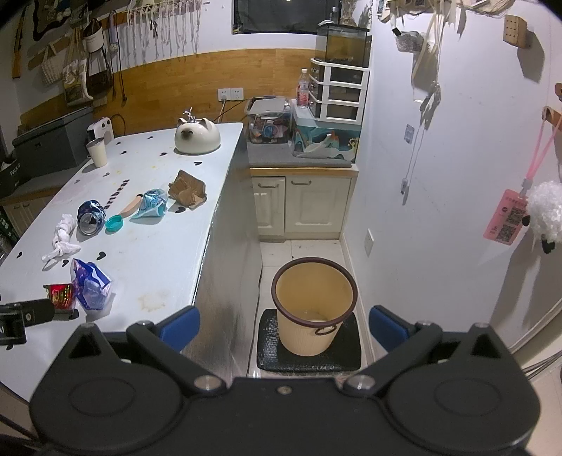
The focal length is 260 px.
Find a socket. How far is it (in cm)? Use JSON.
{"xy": [369, 239], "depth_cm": 111.9}
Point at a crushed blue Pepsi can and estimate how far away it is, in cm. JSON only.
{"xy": [90, 219], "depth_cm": 51.1}
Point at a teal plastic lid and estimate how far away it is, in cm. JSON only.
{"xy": [114, 223], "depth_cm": 55.5}
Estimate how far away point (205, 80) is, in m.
1.398
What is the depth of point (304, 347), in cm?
78.2
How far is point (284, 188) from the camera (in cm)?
133.1
